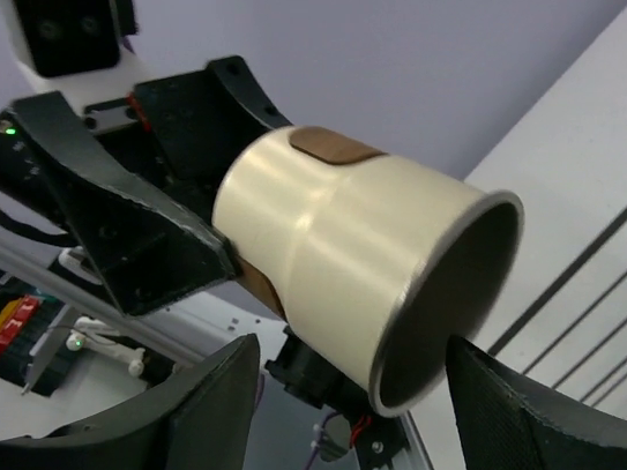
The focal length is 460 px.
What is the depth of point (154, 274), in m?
0.18
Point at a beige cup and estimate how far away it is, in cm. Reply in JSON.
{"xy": [382, 258], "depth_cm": 11.2}
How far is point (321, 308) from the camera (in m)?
0.12
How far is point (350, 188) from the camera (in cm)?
12.5
